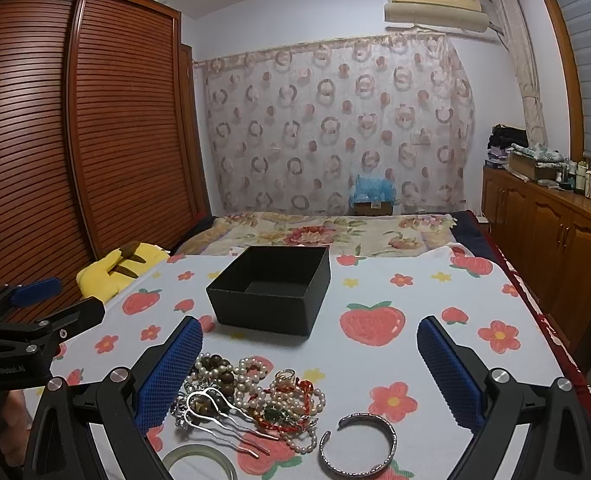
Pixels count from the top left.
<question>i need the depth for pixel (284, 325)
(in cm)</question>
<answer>29.5</answer>
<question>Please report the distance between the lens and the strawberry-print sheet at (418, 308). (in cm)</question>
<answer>30.5</answer>
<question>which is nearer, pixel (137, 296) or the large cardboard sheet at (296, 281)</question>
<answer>not in the image</answer>
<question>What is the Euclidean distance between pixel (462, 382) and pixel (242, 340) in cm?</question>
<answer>27.7</answer>
